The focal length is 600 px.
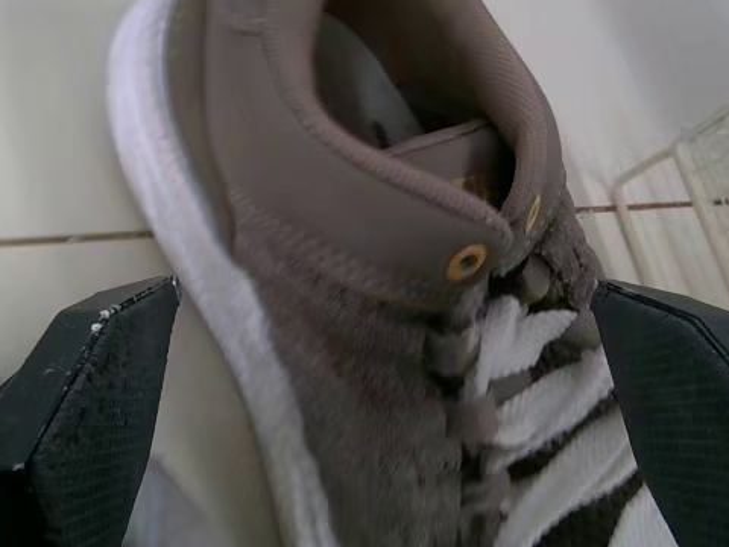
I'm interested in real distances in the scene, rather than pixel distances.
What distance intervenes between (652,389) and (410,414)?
1.88 inches

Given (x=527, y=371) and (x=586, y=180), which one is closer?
(x=527, y=371)

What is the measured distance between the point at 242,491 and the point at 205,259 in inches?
2.37

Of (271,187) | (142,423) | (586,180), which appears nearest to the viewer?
(142,423)

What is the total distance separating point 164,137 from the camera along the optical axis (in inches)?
6.06

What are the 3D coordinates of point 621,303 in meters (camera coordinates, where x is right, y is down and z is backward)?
(0.040, 0.004, -0.094)

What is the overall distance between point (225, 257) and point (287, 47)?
57mm

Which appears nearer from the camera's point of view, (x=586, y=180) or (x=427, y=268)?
(x=427, y=268)

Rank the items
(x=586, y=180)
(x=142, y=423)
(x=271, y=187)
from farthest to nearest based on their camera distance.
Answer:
(x=586, y=180) > (x=271, y=187) > (x=142, y=423)

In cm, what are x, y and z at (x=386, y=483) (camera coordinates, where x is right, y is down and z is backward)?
(0.4, 4.2, -12.3)

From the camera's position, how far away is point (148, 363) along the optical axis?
0.086 metres

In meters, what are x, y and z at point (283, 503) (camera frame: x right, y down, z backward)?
(-0.020, 0.057, -0.148)

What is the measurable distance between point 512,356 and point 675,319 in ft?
0.147

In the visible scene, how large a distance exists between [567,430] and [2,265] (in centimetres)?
14.2

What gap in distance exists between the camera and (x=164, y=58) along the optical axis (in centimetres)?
15.4

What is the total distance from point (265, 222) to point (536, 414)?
6.7cm

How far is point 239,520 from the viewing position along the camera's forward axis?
15.0 centimetres

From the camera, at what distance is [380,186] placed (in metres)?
0.101

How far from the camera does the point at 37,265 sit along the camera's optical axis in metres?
0.153

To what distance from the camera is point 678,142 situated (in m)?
0.291

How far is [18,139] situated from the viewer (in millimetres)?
162

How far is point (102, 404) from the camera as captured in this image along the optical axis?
7.0 centimetres

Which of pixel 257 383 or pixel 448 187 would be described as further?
pixel 257 383
